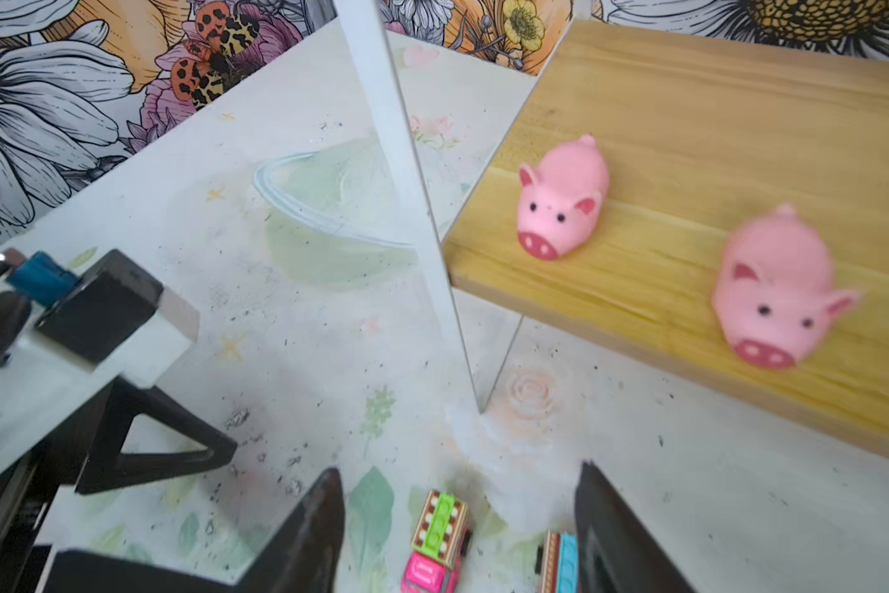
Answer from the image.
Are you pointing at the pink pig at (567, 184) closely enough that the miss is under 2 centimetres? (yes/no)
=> No.
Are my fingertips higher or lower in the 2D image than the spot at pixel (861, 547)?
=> In the 2D image, the fingertips appear higher than the spot at pixel (861, 547).
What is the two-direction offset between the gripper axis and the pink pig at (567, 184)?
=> The gripper should go 4.2 centimetres right and 3.4 centimetres up.
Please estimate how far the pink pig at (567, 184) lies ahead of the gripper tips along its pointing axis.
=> 8.9 centimetres in the pointing direction.
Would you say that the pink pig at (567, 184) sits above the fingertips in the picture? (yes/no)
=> Yes.
